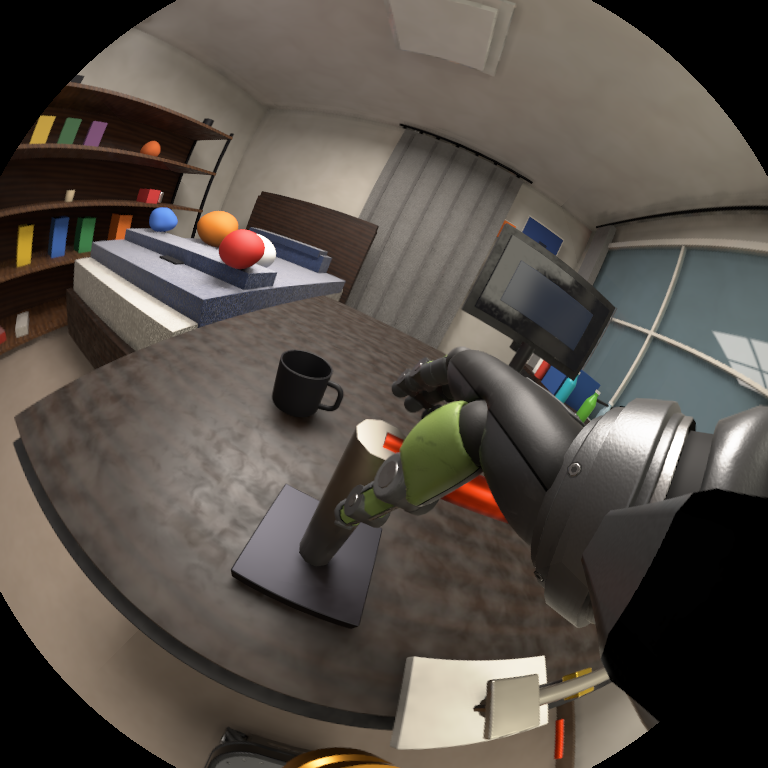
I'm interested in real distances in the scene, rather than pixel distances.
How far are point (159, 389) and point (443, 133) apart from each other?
126.50 inches

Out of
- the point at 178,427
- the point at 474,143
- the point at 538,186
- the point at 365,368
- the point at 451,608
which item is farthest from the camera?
the point at 538,186

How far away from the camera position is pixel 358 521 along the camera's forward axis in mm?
123

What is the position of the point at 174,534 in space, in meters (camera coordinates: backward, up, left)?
(-0.190, -0.166, 0.231)

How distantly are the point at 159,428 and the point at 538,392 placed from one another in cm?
44.0

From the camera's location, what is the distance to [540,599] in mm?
286

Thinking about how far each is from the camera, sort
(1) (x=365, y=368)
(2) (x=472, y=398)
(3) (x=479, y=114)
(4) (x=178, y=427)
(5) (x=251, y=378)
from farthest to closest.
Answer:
(3) (x=479, y=114), (1) (x=365, y=368), (5) (x=251, y=378), (4) (x=178, y=427), (2) (x=472, y=398)

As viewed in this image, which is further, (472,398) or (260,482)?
(260,482)

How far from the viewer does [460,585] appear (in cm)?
28.8

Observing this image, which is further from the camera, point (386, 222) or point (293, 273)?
point (386, 222)

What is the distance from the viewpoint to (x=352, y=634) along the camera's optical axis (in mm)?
189

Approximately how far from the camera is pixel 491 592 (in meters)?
0.29

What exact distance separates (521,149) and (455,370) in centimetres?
282.3

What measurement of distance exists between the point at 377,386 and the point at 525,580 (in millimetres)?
578

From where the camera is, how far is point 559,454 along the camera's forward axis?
5.4 centimetres

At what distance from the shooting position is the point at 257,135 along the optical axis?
85.03 inches

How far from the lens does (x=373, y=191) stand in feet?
7.48

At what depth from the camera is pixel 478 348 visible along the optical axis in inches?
114.72

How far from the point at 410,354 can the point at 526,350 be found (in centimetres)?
50.9

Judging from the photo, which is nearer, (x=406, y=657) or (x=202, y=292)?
(x=406, y=657)

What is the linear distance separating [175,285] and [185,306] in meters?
0.11

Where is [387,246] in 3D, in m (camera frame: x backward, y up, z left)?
(-2.508, 1.445, -0.037)

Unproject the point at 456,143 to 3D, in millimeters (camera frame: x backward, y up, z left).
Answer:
(-1908, 2582, -778)
